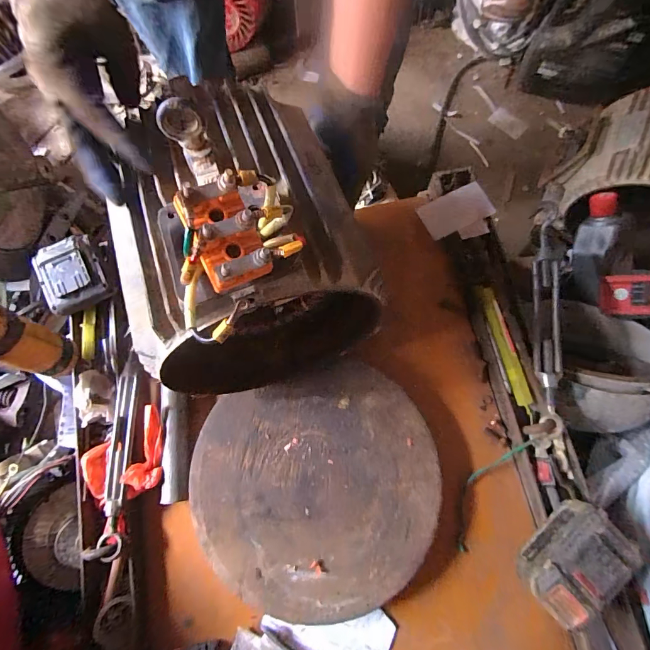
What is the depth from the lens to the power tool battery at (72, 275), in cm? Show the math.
Opposite edges: (58, 241), (84, 310)
True size parallel to the image plane ≈ 10.1 cm
Size in the image = √((84 - 58)² + (310 - 241)²) = 74 px
Focal length ≈ 380 px
Depth = focal length · true size / size in the image = 380 · 10.1 / 74 = 51.9 cm
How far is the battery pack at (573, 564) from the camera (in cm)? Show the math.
Opposite edges: (614, 524), (538, 601)
True size parallel to the image plane ≈ 11.6 cm
Size in the image = √((614 - 538)² + (601 - 524)²) = 108 px
Depth = focal length · true size / size in the image = 380 · 11.6 / 108 = 40.8 cm
